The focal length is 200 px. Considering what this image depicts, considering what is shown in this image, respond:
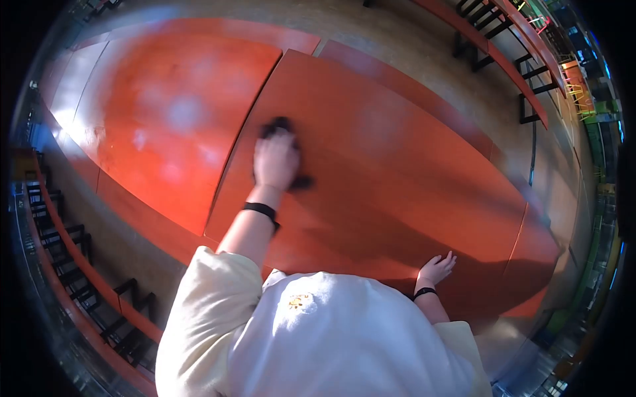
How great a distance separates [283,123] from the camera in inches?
19.50

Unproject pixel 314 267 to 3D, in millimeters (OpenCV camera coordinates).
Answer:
(-17, 215, 554)

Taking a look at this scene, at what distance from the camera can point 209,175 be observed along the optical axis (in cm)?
67.1

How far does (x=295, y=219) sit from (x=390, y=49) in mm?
1546

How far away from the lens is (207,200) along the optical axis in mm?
588

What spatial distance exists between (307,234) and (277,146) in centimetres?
24.4

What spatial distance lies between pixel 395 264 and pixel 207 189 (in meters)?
0.649

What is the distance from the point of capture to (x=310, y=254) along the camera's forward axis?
55.1cm

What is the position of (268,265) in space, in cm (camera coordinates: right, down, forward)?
(-15.4, 21.8, 56.4)

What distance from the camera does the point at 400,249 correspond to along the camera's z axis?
53.7 cm

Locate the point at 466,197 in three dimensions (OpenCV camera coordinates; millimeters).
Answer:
(464, 17, 528)

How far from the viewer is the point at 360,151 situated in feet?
1.730

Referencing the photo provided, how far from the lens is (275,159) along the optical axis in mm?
461

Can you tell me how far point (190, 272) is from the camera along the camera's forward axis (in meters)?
0.233

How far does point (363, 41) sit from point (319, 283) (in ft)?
5.470

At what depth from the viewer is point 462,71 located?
4.062ft
